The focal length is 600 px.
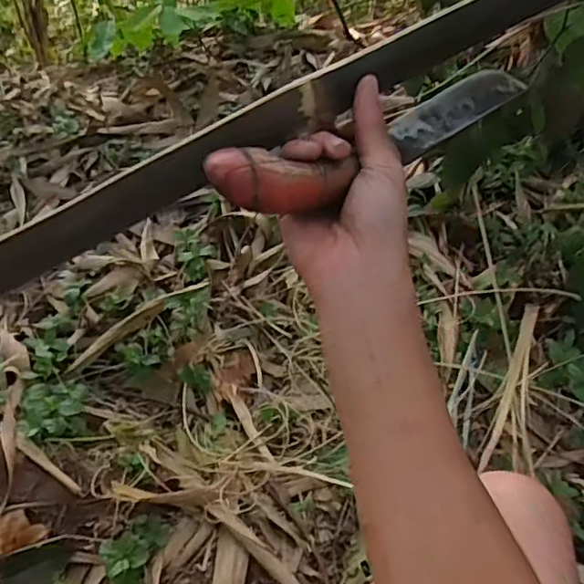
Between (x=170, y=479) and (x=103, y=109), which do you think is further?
(x=103, y=109)

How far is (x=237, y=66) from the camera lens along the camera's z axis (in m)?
1.51

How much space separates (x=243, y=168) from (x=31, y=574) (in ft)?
1.93

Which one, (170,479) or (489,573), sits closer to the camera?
(489,573)

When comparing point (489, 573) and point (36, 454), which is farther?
point (36, 454)

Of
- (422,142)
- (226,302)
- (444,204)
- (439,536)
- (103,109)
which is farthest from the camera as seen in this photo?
(103,109)

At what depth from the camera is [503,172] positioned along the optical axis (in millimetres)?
1218

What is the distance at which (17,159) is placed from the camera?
47.82 inches

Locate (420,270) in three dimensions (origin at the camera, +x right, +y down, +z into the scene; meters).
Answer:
(0.222, -0.037, 1.039)

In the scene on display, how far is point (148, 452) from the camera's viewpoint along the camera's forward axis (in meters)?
0.80

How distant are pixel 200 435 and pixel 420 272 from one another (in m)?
0.47

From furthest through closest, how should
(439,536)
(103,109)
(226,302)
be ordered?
(103,109)
(226,302)
(439,536)

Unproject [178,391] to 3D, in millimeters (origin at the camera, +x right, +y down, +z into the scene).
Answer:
(-172, 151, 908)

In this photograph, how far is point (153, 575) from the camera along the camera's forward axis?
687 mm

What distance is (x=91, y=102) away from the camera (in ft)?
4.48

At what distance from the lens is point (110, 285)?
39.55 inches

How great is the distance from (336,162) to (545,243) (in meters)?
0.88

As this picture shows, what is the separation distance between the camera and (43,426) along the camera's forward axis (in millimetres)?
749

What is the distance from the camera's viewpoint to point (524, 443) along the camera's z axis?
79.5 cm

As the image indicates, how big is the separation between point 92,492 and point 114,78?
105.5cm

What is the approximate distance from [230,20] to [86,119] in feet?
1.80

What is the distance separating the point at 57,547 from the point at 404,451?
538mm

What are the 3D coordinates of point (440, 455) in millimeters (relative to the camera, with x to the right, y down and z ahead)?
(84, 93, 342)
